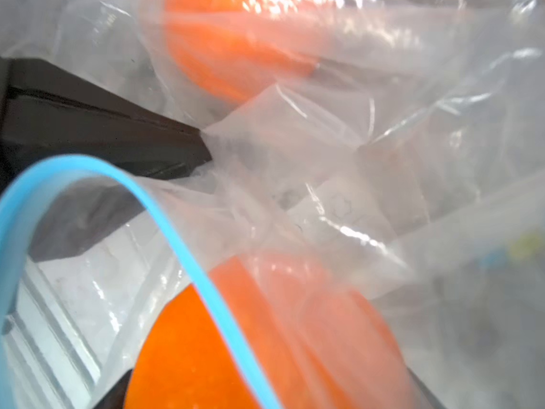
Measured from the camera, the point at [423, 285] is 6in away.
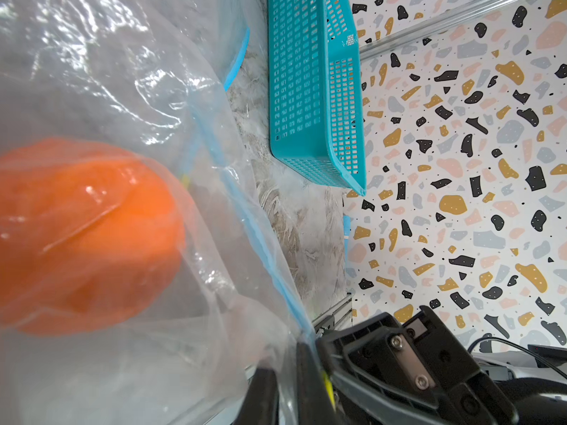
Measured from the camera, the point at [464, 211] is 25in away.
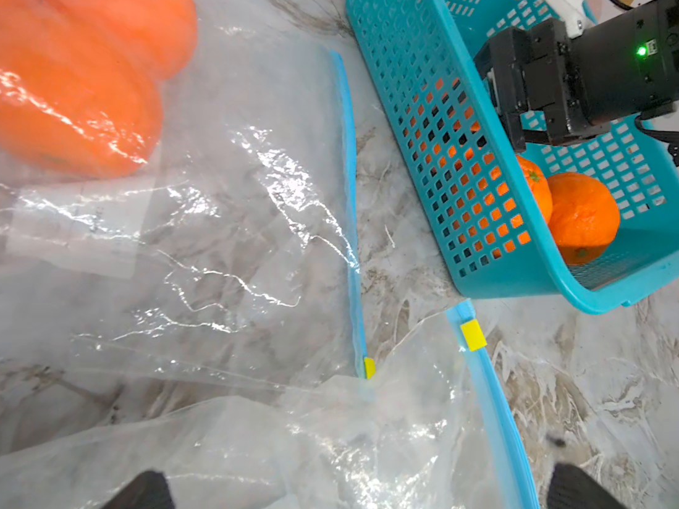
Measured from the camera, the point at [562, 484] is 3in away.
